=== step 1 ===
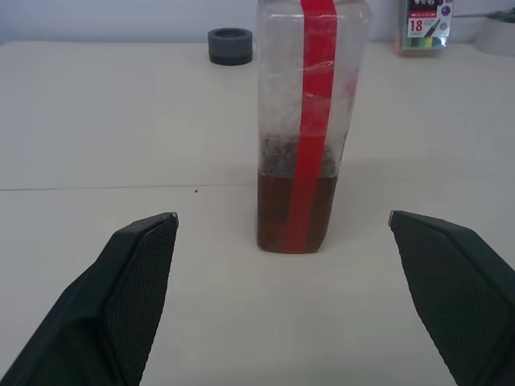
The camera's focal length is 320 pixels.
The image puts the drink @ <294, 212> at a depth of 17 cm.
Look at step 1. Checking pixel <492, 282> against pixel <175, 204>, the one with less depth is pixel <492, 282>.
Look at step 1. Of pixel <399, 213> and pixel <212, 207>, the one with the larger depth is pixel <212, 207>.
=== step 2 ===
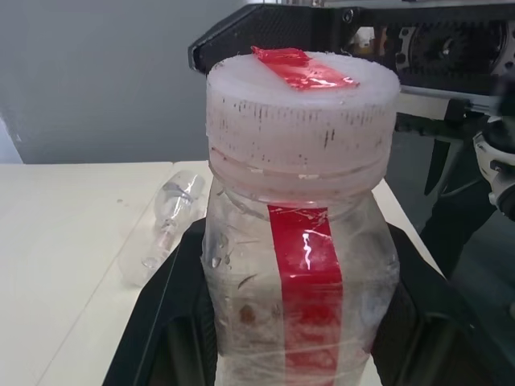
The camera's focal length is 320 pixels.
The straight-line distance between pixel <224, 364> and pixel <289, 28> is 10 cm.
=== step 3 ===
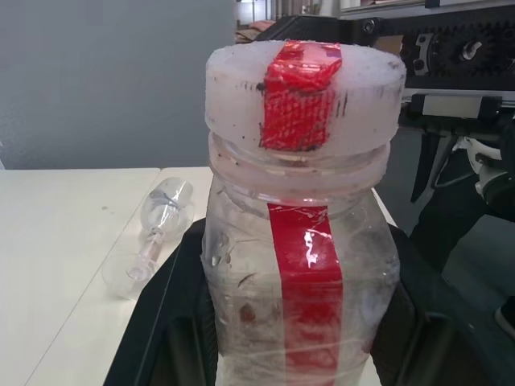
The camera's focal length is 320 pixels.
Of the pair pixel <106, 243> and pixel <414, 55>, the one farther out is pixel <106, 243>.
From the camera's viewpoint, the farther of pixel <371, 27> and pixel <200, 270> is pixel <371, 27>.
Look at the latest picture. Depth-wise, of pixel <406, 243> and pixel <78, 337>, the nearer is pixel <406, 243>.
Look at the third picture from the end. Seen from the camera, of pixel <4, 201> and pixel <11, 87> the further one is pixel <11, 87>.
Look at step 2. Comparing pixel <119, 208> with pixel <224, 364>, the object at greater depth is pixel <119, 208>.
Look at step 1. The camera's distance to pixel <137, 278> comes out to 7 cm.
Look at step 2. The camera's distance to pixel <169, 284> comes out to 6 cm.
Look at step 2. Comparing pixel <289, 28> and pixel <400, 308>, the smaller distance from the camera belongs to pixel <400, 308>.
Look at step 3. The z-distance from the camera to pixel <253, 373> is 7 cm.
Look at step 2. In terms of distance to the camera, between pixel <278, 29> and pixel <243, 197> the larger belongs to pixel <278, 29>.
